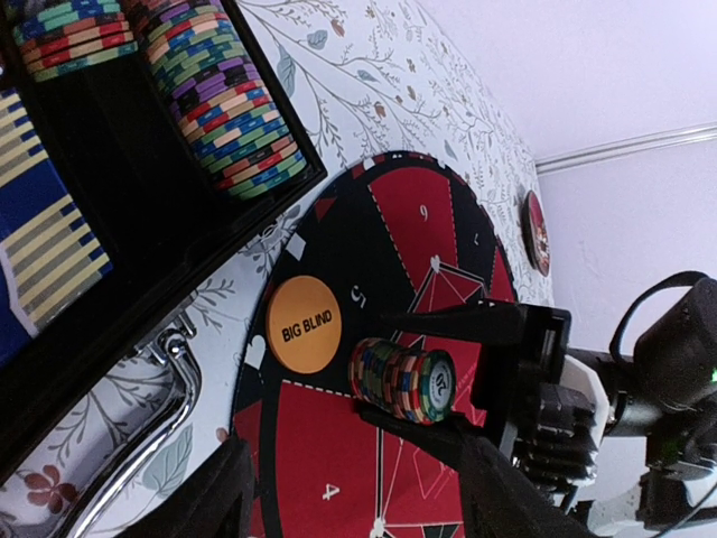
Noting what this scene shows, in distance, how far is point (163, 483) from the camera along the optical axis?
11.9 cm

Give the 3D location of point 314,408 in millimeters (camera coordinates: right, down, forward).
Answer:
(-21, 74, 185)

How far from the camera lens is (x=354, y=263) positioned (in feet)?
0.75

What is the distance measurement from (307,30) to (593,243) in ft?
2.68

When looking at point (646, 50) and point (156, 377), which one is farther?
point (646, 50)

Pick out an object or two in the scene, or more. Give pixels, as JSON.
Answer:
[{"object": "case", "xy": [133, 235]}]

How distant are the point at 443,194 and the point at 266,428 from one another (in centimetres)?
26.2

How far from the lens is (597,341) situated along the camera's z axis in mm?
743

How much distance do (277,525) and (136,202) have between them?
0.16 meters

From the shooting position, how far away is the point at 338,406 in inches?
7.86

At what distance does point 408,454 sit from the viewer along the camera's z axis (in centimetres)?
24.5

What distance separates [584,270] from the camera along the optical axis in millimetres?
785

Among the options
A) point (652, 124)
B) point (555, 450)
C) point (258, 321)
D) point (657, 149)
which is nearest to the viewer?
point (555, 450)

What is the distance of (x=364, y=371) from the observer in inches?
8.00

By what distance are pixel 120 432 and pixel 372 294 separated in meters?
0.16

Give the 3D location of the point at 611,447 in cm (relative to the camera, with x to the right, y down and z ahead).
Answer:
(58.8, 42.2, 67.3)

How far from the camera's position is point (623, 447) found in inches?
25.77

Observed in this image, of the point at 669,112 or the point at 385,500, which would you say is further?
the point at 669,112
